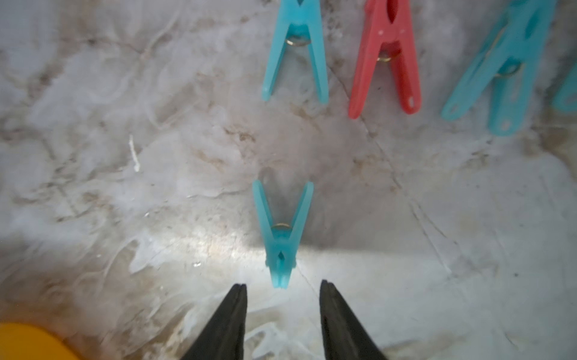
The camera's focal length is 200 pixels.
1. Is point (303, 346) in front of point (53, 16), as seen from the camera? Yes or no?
No
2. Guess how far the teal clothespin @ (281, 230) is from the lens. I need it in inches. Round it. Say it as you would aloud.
Four inches
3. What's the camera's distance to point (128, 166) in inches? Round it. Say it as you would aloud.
Four inches
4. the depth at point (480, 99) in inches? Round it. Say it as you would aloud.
Four inches
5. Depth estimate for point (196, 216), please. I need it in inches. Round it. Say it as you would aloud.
Four inches
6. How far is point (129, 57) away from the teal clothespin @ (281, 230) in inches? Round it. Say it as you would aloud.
Four inches
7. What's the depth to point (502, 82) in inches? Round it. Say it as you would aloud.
Four inches
